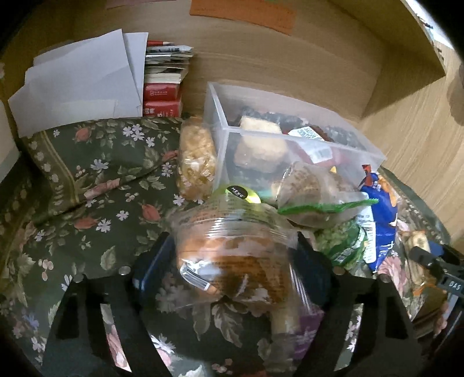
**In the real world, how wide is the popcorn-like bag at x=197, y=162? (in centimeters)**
Around 3.4 cm across.

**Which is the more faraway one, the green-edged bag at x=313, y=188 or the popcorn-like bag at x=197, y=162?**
The popcorn-like bag is the more distant one.

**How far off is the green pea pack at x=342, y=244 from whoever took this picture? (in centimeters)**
Estimated at 12.8 cm.

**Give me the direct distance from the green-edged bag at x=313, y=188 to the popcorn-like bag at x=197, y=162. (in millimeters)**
94 mm or so.

